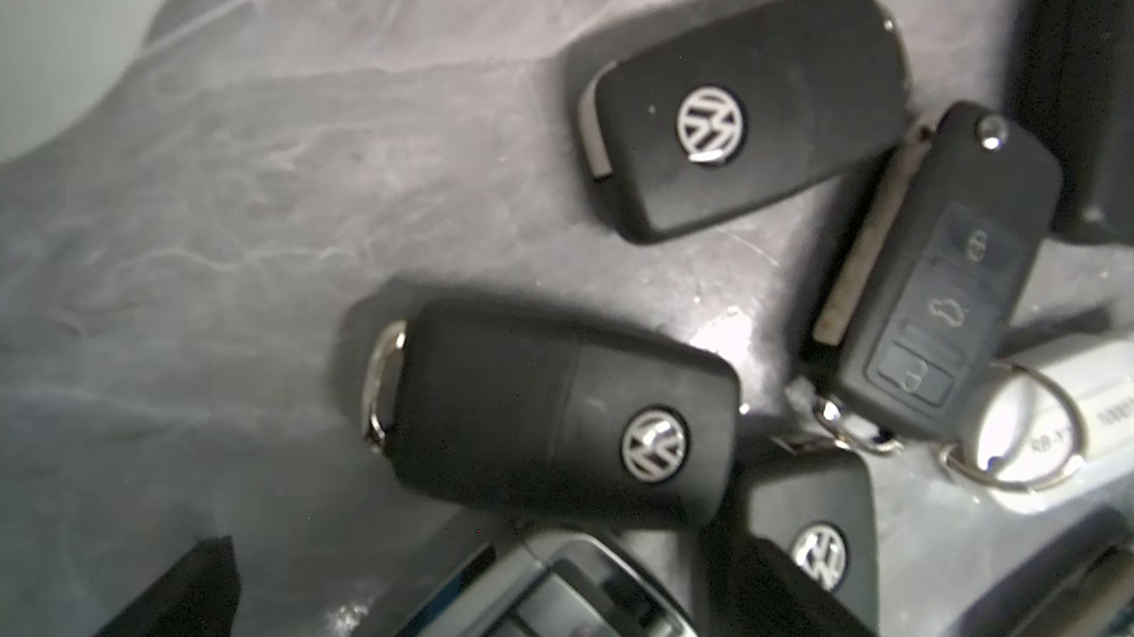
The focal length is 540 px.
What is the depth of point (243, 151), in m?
0.097
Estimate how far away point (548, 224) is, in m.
0.109
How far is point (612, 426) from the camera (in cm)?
9.5
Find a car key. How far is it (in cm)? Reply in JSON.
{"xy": [572, 419], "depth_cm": 9.4}
